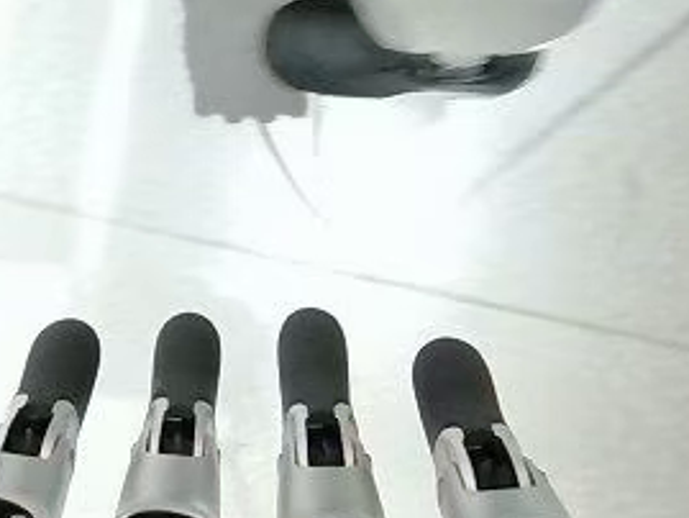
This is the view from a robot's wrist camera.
is the camera less than 80 cm away from pixel column 349, row 267
A) Yes B) No
A
please estimate depth for pixel column 608, row 460
A) 84.3 cm B) 120.3 cm C) 59.1 cm D) 41.5 cm
C
What's the depth of pixel column 523, row 393 in this frame?
A) 58.2 cm B) 36.6 cm
A
Estimate the camera's range to pixel column 546, row 198.
A) 38.9 cm B) 26.8 cm C) 56.6 cm D) 82.3 cm
C
